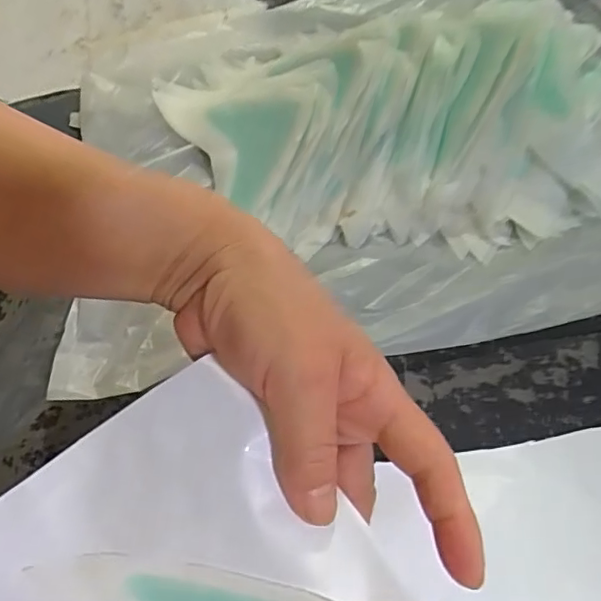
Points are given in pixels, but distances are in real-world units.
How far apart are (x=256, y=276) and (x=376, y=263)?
172 mm

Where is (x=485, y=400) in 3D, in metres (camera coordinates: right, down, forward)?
(0.108, 0.058, 0.341)

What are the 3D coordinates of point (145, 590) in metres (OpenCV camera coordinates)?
(-0.066, 0.123, 0.249)

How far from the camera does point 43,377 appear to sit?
368 mm

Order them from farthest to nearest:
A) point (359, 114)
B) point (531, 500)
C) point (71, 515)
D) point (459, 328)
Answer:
1. point (359, 114)
2. point (459, 328)
3. point (531, 500)
4. point (71, 515)

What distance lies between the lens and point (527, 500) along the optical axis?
309mm

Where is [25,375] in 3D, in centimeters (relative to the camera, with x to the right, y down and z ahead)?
(-17.6, 4.8, 37.0)

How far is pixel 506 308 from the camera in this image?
35.7 cm

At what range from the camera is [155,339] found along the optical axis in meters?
0.362

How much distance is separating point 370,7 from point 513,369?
1.159 ft

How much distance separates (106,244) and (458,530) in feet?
0.574

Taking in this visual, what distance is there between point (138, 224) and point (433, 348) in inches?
7.93

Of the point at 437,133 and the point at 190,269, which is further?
the point at 437,133

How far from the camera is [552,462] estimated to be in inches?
12.51

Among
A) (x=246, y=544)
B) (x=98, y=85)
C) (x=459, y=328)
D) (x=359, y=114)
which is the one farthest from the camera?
(x=98, y=85)

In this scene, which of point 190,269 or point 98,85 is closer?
point 190,269

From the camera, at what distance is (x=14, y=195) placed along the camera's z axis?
215 mm

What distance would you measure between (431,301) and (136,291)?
0.630 feet

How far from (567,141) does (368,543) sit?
0.293 metres

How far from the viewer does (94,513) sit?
0.252 m

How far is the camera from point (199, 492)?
237 millimetres

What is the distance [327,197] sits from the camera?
1.313ft

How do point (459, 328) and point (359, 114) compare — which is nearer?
point (459, 328)
